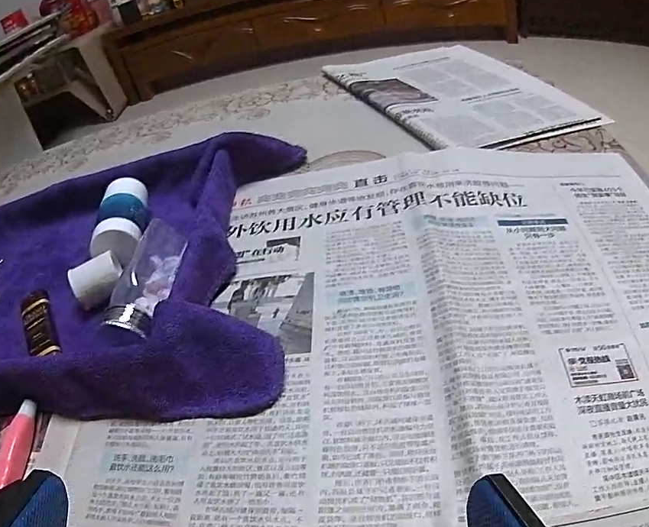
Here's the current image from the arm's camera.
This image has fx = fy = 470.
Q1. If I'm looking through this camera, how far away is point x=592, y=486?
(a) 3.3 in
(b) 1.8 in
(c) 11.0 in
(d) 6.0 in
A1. (d) 6.0 in

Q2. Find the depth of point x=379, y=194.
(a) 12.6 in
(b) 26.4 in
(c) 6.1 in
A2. (a) 12.6 in

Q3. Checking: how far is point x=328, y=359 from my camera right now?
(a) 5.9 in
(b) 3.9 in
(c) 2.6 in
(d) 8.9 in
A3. (d) 8.9 in

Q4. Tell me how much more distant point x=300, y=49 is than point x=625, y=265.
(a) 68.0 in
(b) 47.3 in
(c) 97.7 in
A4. (a) 68.0 in

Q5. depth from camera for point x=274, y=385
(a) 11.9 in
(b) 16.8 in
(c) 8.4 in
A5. (c) 8.4 in

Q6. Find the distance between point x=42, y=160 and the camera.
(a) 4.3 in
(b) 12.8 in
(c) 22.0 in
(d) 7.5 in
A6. (c) 22.0 in

